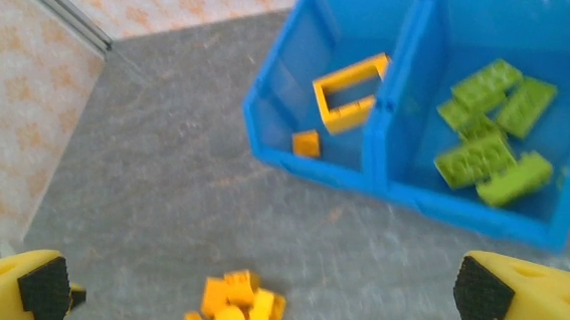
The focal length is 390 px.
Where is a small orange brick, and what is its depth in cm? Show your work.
Pixel: (306, 142)
Endpoints: (293, 144), (320, 144)
Span in the image = 320 - 293 = 27 px
Real span ≈ 3.5 cm
Distance from the camera = focal length * real span / span in the image = 390 * 3.5 / 27 = 50.6 cm
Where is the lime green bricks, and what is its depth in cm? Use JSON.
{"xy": [488, 134], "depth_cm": 37.4}
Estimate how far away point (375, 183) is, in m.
0.38
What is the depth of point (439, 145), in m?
0.43
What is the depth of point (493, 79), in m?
0.41
